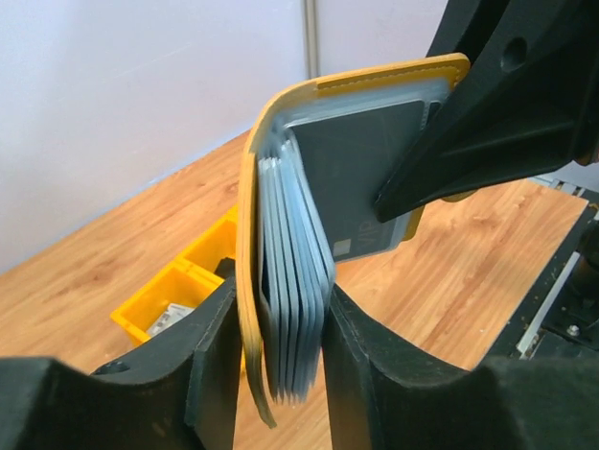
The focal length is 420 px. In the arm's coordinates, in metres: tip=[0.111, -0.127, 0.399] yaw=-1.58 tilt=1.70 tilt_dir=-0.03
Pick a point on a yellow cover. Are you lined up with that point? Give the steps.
Yellow cover: at (448, 66)
Spot straight below the gripper: (279, 286)
Gap right in the image ≈ 0.066 m
Gap up in the image ≈ 0.050 m
Image right, in the arm's axes = (cos(yaw), sin(yaw)) = (cos(-1.58), sin(-1.58)) = (-0.009, -1.000)
Image up, in the arm's axes = (-sin(yaw), cos(yaw)) = (1.000, -0.009)
Move = gap right × image right + gap up × image up = 0.066 × (-0.009, -1.000) + 0.050 × (1.000, -0.009) = (0.049, -0.066) m
Target = tip + move = (0.111, -0.127) + (0.049, -0.066) = (0.160, -0.193) m
Distance to move = √(0.049² + (-0.066)²) = 0.082 m
Lined up (within 0.02 m)? 0.082 ≥ 0.02, so no
